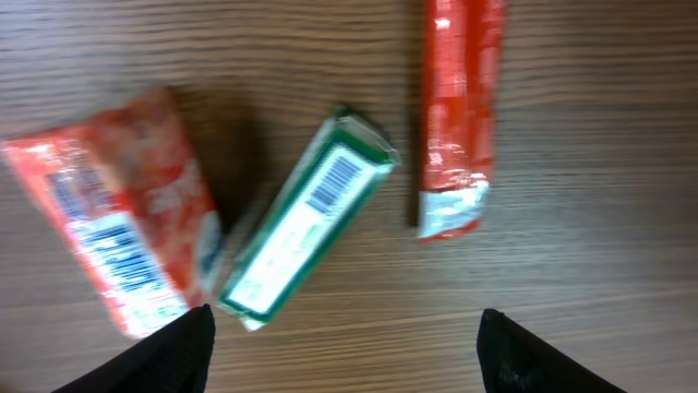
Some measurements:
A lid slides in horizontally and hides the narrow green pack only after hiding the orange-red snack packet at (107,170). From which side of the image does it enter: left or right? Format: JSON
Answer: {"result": "left"}
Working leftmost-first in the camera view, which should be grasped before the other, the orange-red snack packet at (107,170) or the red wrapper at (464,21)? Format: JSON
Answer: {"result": "the orange-red snack packet"}
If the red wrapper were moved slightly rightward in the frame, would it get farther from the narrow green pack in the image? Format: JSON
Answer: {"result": "yes"}
